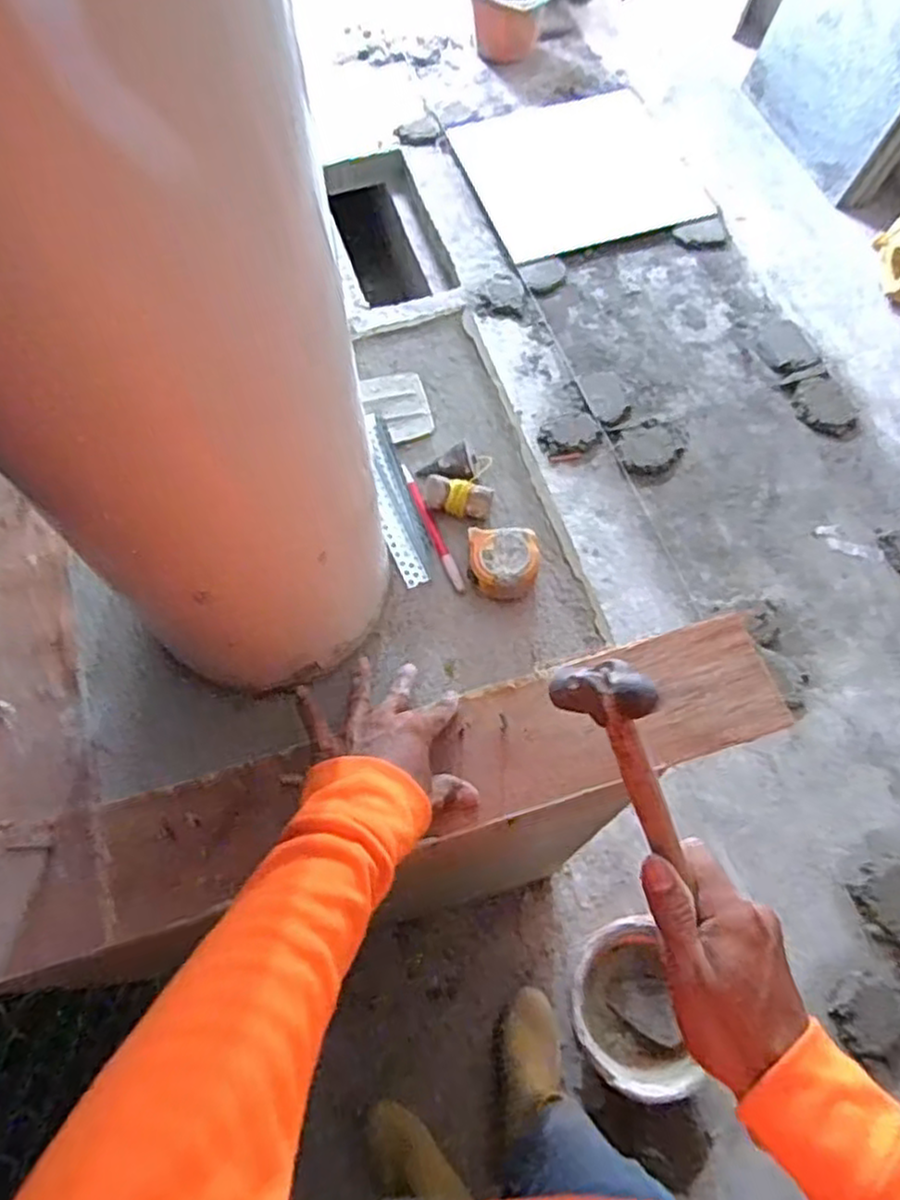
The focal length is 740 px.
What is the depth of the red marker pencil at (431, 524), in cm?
69.6
